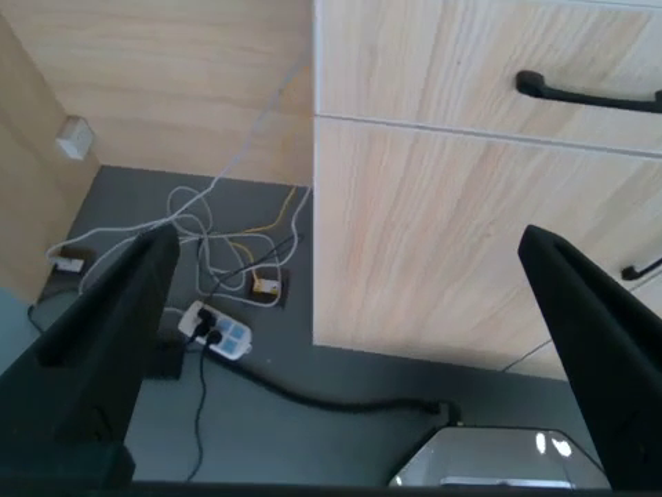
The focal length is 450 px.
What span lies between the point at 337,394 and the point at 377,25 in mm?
815

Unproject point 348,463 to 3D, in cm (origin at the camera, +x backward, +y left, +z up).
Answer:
(-92.7, -3.4, -43.9)

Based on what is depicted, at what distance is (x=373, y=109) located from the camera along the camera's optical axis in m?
0.393

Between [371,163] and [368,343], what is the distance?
1.844ft

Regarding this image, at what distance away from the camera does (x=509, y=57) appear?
336 mm

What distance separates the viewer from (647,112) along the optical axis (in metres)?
0.368

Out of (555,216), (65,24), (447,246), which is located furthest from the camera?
(65,24)

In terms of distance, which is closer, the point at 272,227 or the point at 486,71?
the point at 486,71

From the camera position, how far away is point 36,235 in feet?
3.334

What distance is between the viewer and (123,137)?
111.6 cm

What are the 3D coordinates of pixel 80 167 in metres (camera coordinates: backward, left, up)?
(-1.136, 0.633, 0.204)

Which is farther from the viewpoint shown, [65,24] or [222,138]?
[222,138]

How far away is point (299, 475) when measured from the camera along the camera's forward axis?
0.913 m

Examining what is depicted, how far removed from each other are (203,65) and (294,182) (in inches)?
14.61

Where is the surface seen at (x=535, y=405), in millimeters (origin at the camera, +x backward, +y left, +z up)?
(-1001, -446, -342)

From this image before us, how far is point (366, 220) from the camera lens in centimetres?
54.6

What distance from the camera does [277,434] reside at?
0.945 metres

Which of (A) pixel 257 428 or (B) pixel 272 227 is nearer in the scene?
(A) pixel 257 428

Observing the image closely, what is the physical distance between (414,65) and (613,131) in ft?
0.595

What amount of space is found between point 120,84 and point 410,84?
833mm

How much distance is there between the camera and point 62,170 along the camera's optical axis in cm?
107.7

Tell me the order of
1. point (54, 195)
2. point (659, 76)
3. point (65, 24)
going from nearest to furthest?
point (659, 76) → point (65, 24) → point (54, 195)

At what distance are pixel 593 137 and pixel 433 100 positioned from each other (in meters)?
0.143
